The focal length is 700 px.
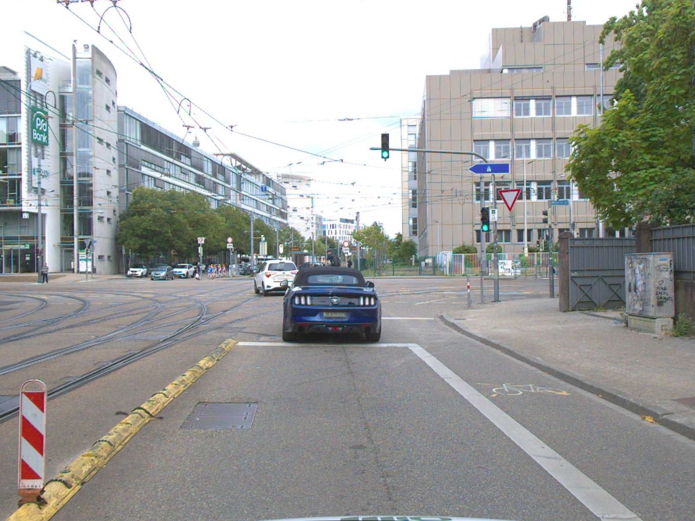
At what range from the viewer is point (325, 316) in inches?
493

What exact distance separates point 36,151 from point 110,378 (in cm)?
7559

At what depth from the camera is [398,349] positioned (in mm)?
12298

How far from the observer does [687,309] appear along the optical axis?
12.1 meters

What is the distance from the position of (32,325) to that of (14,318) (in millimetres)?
2944

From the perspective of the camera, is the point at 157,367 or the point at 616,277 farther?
the point at 616,277

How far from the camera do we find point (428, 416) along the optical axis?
7036 millimetres

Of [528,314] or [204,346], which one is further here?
[528,314]

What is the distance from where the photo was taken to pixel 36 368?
10.2 m

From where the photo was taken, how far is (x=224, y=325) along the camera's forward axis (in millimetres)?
16674

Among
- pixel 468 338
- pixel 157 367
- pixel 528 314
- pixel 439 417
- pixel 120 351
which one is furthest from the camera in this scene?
pixel 528 314

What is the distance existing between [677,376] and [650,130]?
14.4m

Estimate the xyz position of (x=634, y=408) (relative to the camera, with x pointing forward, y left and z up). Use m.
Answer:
(7.45, -3.07, -1.50)

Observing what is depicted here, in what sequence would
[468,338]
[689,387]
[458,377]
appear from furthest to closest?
[468,338] → [458,377] → [689,387]

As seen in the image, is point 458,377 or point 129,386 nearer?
point 129,386

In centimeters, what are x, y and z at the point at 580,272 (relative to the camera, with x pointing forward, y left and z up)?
(1777, -595, -29)

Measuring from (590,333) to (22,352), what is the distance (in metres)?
10.1

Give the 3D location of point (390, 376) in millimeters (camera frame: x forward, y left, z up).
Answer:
(9574, -587, -1508)

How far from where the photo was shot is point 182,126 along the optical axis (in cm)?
2070

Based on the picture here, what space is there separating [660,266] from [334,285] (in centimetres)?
582

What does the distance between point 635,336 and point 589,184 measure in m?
10.4

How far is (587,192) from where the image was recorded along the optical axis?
22237mm

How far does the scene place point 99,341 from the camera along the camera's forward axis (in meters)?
14.2
